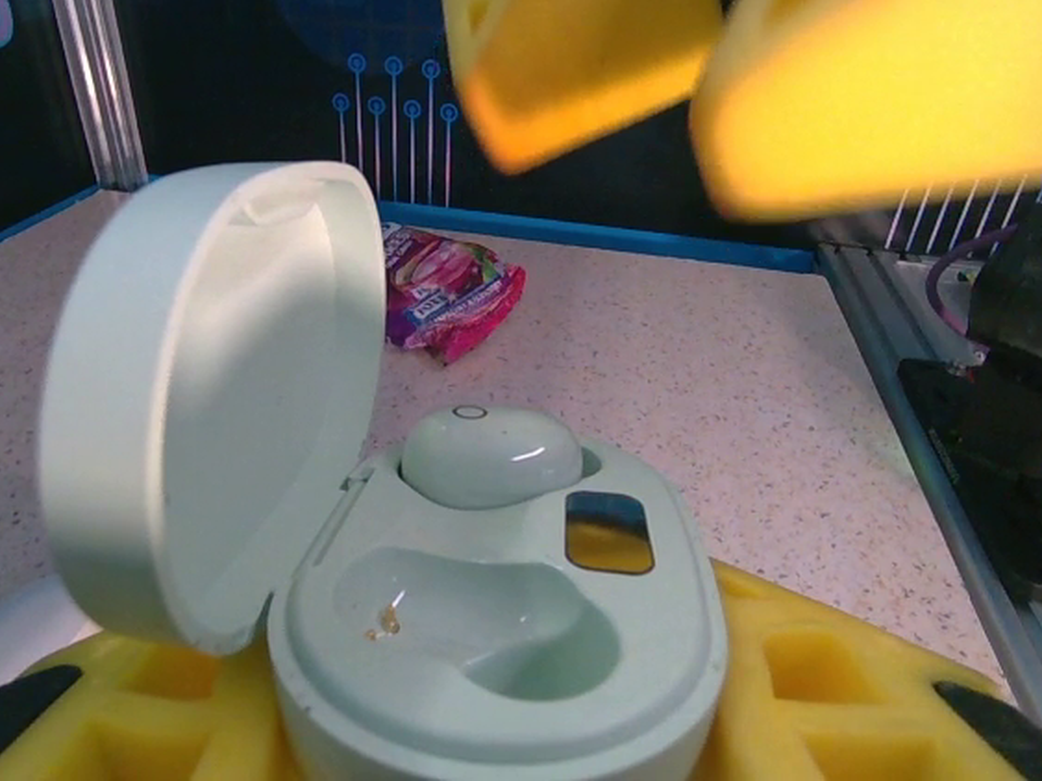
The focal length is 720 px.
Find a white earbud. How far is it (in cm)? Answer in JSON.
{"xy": [469, 456], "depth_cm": 7.9}
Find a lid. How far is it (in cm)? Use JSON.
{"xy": [210, 387], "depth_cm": 6.4}
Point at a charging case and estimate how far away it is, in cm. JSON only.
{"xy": [448, 643], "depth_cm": 6.0}
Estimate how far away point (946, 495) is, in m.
0.391
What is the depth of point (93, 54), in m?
0.710
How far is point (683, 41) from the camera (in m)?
0.118
